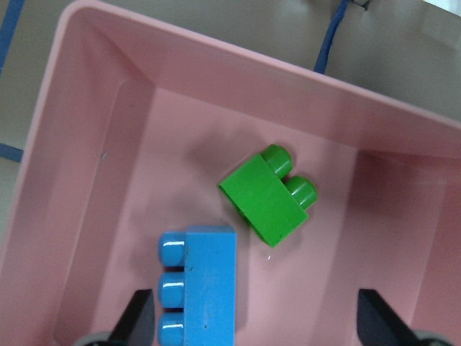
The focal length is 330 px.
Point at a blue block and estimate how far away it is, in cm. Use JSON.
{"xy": [200, 288], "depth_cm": 24.5}
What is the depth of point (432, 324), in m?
0.284
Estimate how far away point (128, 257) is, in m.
0.272
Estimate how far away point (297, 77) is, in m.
0.185
